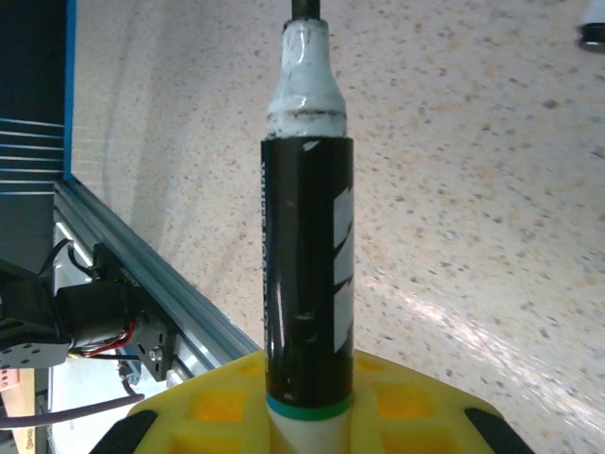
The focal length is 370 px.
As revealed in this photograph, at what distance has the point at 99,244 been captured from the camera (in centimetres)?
46.5

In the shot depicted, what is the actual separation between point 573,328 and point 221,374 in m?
0.132

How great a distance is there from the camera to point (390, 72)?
0.179 m

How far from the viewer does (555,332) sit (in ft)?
0.462

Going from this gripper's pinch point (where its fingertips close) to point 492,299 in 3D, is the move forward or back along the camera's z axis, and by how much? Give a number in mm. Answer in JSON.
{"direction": "forward", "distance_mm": 63}

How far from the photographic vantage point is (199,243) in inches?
12.25

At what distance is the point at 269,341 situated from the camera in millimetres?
65

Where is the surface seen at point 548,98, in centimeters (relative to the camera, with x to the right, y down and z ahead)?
(9.1, -4.9, 13.6)

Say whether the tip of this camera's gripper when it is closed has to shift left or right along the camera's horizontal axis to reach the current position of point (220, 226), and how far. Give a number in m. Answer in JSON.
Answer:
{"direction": "left", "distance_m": 0.066}

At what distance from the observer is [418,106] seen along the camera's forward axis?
0.171m

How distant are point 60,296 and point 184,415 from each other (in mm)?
360

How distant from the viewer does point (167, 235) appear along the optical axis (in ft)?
1.149

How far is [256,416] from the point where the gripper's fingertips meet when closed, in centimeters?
3.3

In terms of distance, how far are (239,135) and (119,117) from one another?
0.726ft

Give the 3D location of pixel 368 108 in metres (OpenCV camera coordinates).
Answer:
(0.033, -0.063, 0.190)

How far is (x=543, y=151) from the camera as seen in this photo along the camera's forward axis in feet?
0.455

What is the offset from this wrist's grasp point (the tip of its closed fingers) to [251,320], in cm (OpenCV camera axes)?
(-3.9, 3.1, 17.8)

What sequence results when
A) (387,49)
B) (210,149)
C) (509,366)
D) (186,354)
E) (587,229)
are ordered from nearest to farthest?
1. (587,229)
2. (509,366)
3. (387,49)
4. (210,149)
5. (186,354)

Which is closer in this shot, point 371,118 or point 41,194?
point 371,118

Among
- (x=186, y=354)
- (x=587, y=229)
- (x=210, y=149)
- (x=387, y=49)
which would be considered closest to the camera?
(x=587, y=229)

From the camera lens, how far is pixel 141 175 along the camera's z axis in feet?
1.242

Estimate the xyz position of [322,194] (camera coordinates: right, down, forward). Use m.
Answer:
(0.003, -0.006, 0.058)

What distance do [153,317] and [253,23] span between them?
0.281 metres

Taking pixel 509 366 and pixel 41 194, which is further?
pixel 41 194

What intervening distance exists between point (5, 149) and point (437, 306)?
0.644m

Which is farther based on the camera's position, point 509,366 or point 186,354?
point 186,354

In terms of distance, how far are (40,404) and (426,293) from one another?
3.094 ft
